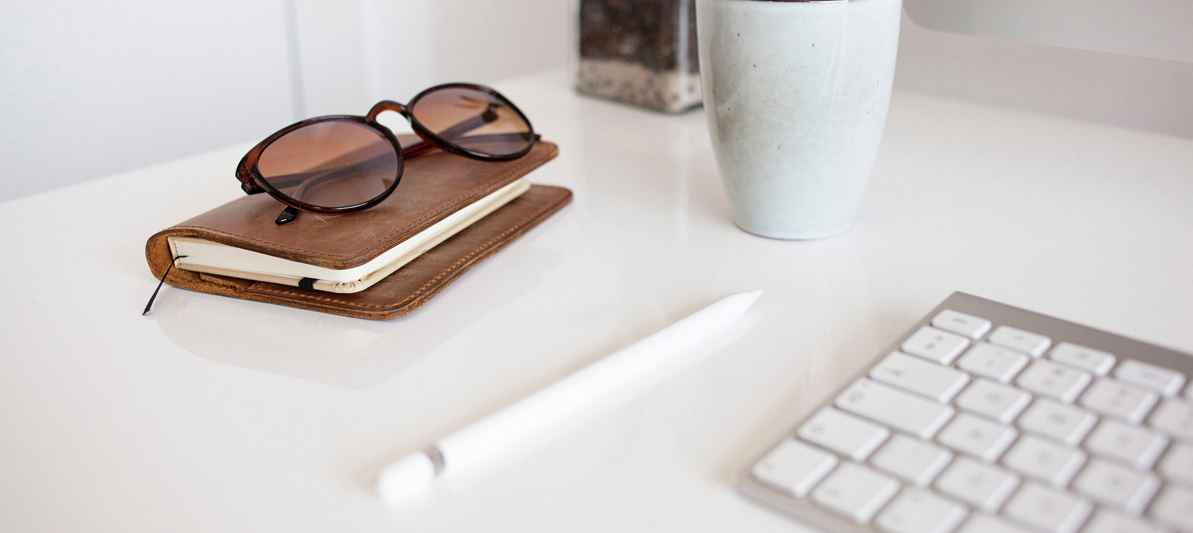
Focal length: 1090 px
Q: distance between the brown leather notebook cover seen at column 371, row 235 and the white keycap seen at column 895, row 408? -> 176 millimetres
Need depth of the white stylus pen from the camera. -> 313 millimetres
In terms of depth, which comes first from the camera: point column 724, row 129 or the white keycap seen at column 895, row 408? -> The white keycap seen at column 895, row 408
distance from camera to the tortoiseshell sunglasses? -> 405 millimetres
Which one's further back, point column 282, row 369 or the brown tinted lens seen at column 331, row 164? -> The brown tinted lens seen at column 331, row 164
